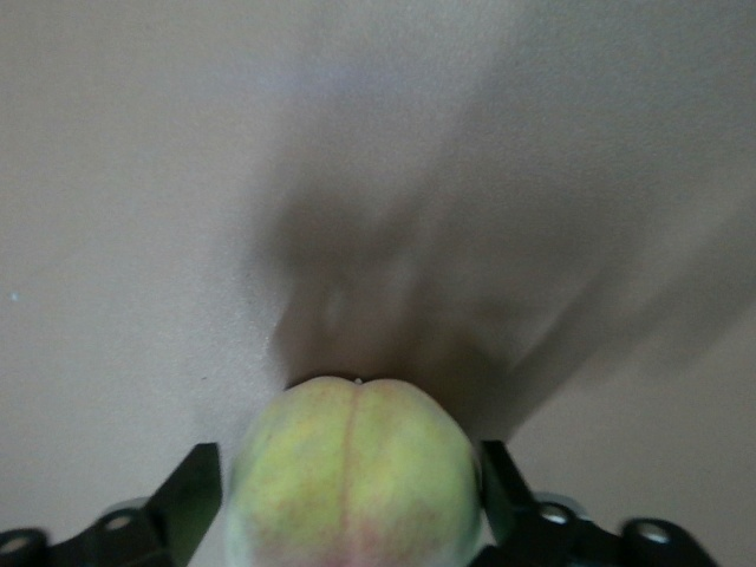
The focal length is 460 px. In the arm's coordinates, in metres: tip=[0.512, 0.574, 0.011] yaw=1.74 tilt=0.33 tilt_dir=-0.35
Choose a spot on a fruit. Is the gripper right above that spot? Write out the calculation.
Fruit: pixel (356, 475)
Where the gripper would land: (356, 433)
Gap right in the image: about 0.010 m
Gap up in the image: about 0.026 m, after correcting for the viewing angle (in raw pixels, the point is below the landing spot)
Image right, in the arm's axes = (cos(yaw), sin(yaw)) = (cos(1.74), sin(1.74)) = (-0.168, 0.986)
Image up, in the arm's axes = (-sin(yaw), cos(yaw)) = (-0.986, -0.168)
Move = gap right * image right + gap up * image up = 0.010 * (-0.168, 0.986) + 0.026 * (-0.986, -0.168) = (-0.027, 0.005) m
Goal = tip + move = (0.512, 0.574) + (-0.027, 0.005) = (0.485, 0.579) m
Distance to move = sqrt((-0.027)^2 + 0.005^2) = 0.027 m
Lined up (within 0.02 m)? 0.027 >= 0.02, so no
